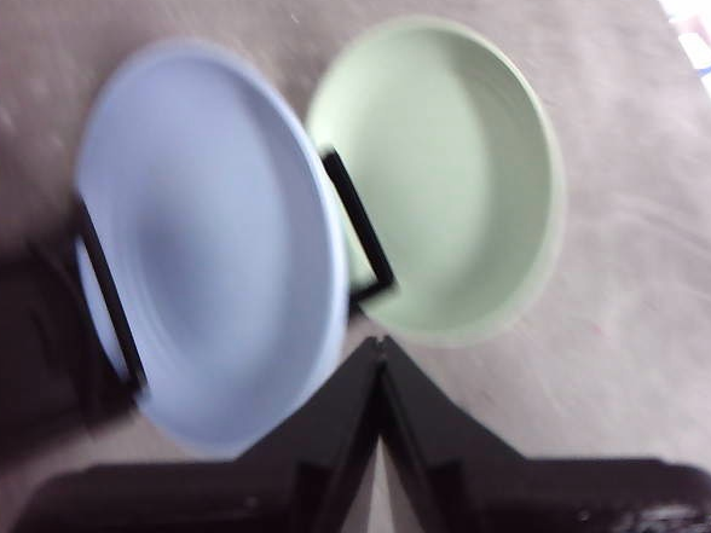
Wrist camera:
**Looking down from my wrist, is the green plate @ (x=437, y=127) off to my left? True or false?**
False

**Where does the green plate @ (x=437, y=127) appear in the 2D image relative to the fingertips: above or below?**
Above

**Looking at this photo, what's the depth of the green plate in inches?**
14.1 in

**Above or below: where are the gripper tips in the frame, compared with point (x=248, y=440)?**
Above

